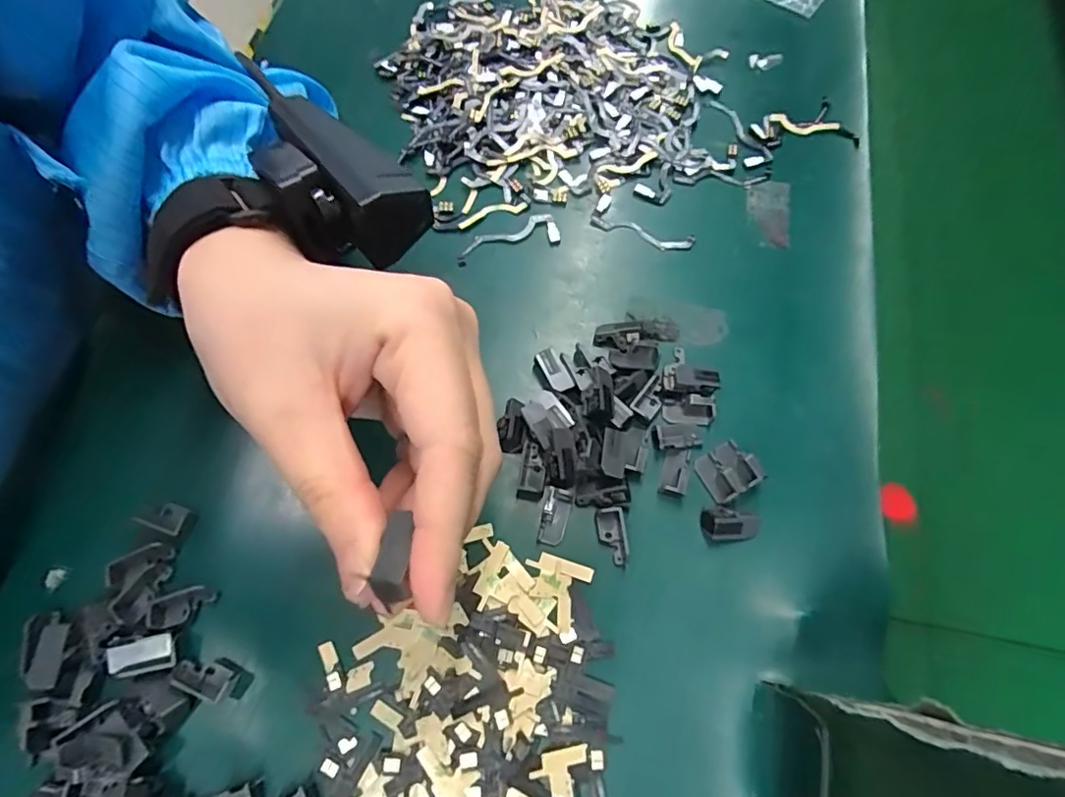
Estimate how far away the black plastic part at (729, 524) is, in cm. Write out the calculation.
Edge pixels: (699, 524), (759, 524)
Actual size ≈ 2.4 cm
Size in the image = 759 − 699 = 60 px
Focal length ≈ 550 px
Distance = focal length × actual size ÷ size in the image = 550 × 2.4 ÷ 60 = 22.0 cm
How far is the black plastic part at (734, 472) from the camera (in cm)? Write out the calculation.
Edge pixels: (704, 487), (754, 455)
Actual size ≈ 2.5 cm
Size in the image = √((754 − 704)² + (487 − 455)²) = 59 px
Distance = focal length × actual size ÷ size in the image = 550 × 2.5 ÷ 59 = 23.3 cm
